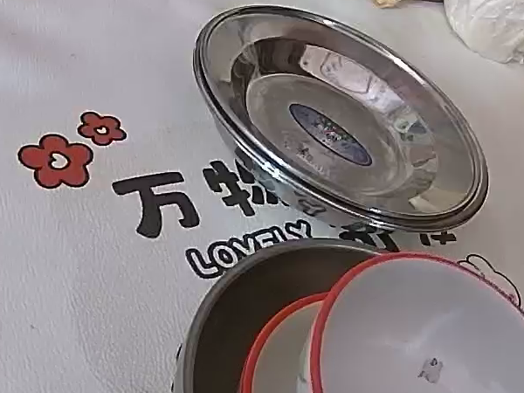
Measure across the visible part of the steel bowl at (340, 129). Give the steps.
Physical size ≈ 16.0 cm
Edges: (208, 22), (459, 224)
Size in the image = √((459 - 208)² + (224 - 22)²) = 322 px
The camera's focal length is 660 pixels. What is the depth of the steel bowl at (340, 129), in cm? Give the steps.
Depth = focal length · physical size / size in the image = 660 · 16.0 / 322 = 32.8 cm
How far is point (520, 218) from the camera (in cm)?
40.3
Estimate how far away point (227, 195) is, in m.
0.291
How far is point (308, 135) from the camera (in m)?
0.334
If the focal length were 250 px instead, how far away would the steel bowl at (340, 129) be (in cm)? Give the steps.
Depth = focal length · physical size / size in the image = 250 · 16.0 / 322 = 12.4 cm
